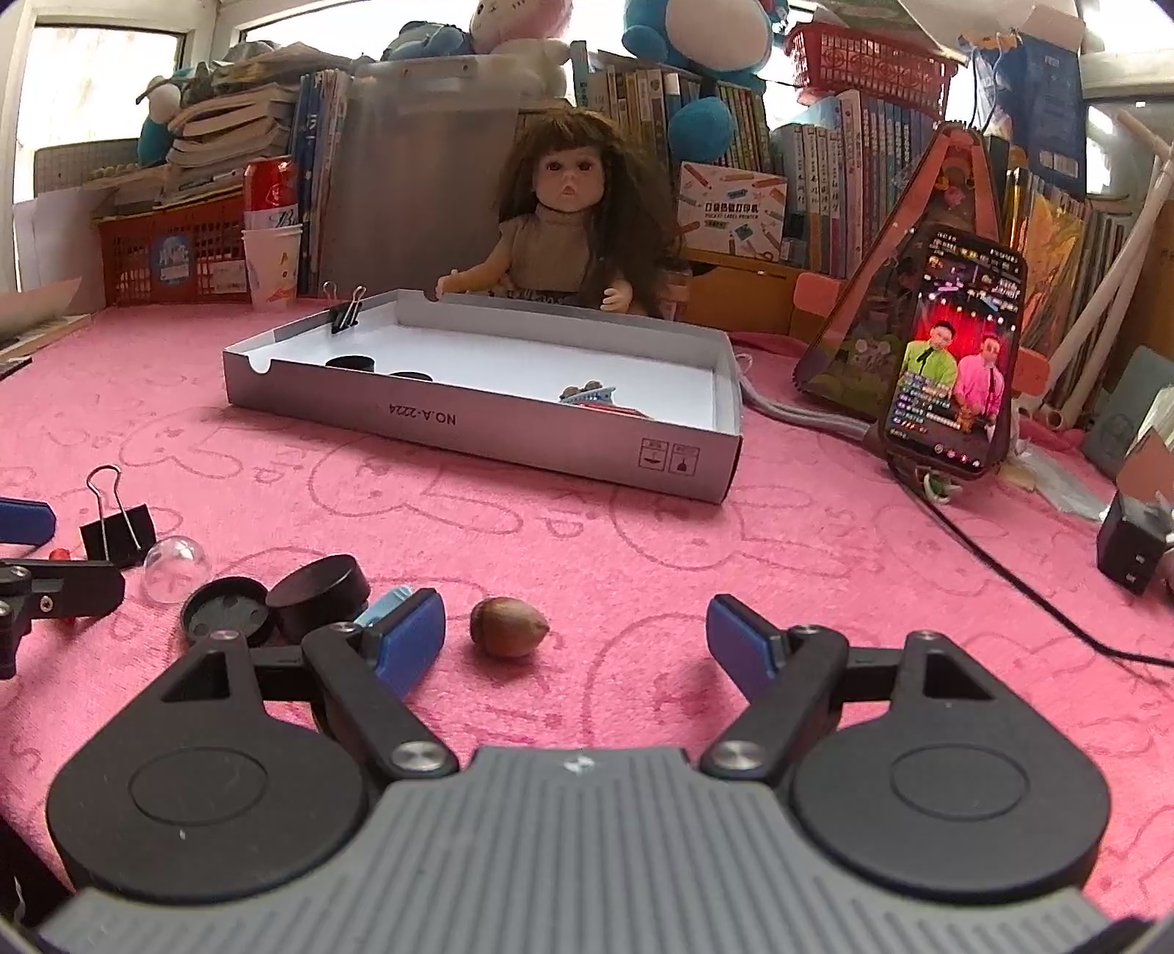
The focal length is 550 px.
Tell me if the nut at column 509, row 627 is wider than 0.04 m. No.
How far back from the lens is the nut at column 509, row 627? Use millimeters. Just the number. 151
